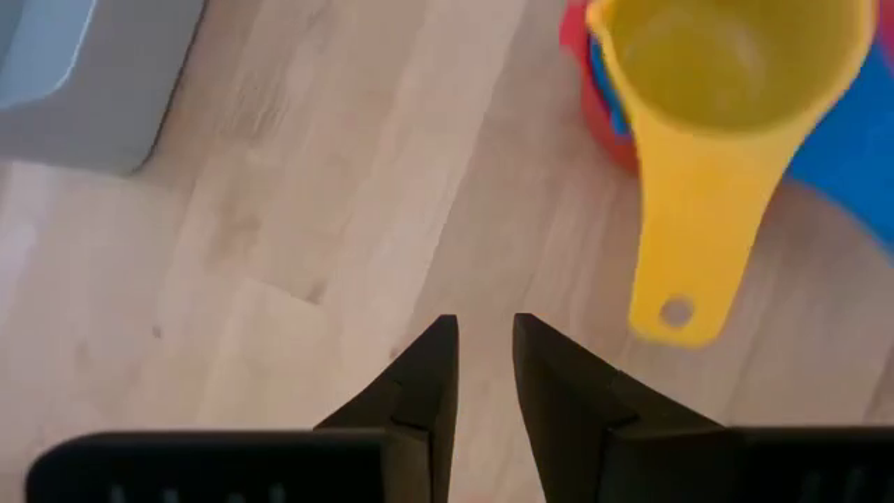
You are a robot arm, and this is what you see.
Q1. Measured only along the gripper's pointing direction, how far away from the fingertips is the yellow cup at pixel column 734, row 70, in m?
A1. 0.084 m.

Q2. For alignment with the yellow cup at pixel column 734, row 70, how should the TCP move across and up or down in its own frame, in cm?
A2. 9.5 cm right, 6.3 cm up.

